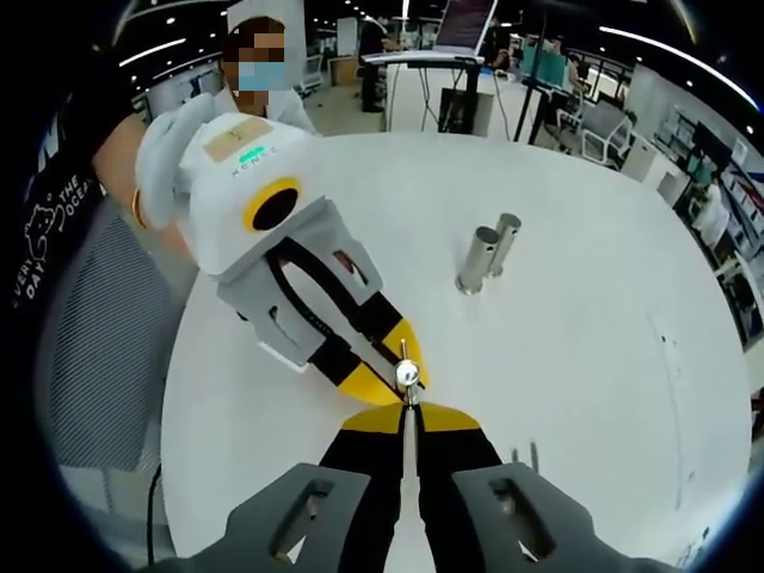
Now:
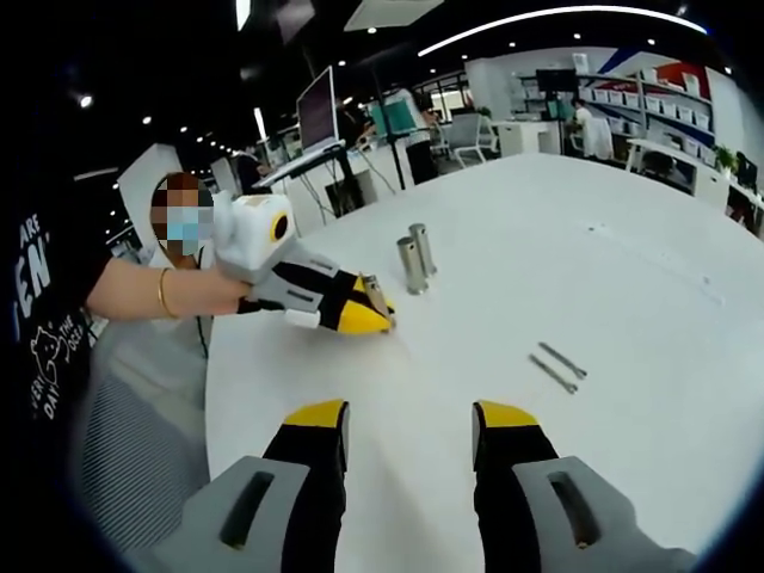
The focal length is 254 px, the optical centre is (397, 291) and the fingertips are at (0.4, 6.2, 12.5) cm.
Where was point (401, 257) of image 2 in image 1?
[472, 245]
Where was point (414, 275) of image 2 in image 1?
[475, 271]
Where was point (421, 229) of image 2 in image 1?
[514, 229]
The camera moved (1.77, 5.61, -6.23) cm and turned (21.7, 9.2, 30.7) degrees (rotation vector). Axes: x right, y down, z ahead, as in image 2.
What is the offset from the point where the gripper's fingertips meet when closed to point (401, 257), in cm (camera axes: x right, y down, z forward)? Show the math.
In image 1: (472, 245)
Lens distortion: small
Without the rotation = (472, 245) rotated by (-21.7, -9.2, -30.7) degrees = (422, 318)
Shift in y = 318 − 257 = 61 px
Pixels from centre = 318 − 291 = 27 px
Depth = (focal length × move down − pixels from centre × move ahead) ÷ shift = (254 × 5.61 − 27 × (-6.23)) ÷ 61 = (1424.94 − (-168.21)) ÷ 61 = 1593.15 ÷ 61 = 26.1 cm
Right of the camera = (x − centre x) × depth ÷ focal length = (401 − 397) × 26.1 ÷ 254 = 0.4 cm
Down from the camera = (y − centre y) × depth ÷ focal length = (257 − 291) × 26.1 ÷ 254 = -3.5 cm
Offset = (right, down, depth) − fingertips = (0.4, -3.5, 26.1) − (0.4, 6.2, 12.5) = (0.0, -9.7, 13.6) cm
If I closed now, would that point be between the fingertips? no
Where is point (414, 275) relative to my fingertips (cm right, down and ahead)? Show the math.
In image 1: (475, 271)
Lens distortion: small
Without the rotation = (475, 271) rotated by (-21.7, -9.2, -30.7) degrees = (439, 337)
Shift in y = 337 − 275 = 62 px
Pixels from centre = 337 − 291 = 46 px
Depth = (focal length × move down − pixels from centre × move ahead) ÷ shift = (254 × 5.61 − 46 × (-6.23)) ÷ 62 = (1424.94 − (-286.58)) ÷ 62 = 1711.52 ÷ 62 = 27.6 cm
Right of the camera = (x − centre x) × depth ÷ focal length = (414 − 397) × 27.6 ÷ 254 = 1.8 cm
Down from the camera = (y − centre y) × depth ÷ focal length = (275 − 291) × 27.6 ÷ 254 = -1.7 cm
Offset = (right, down, depth) − fingertips = (1.8, -1.7, 27.6) − (0.4, 6.2, 12.5) = (1.4, -7.9, 15.1) cm
If I closed now, would that point be between the fingertips? no
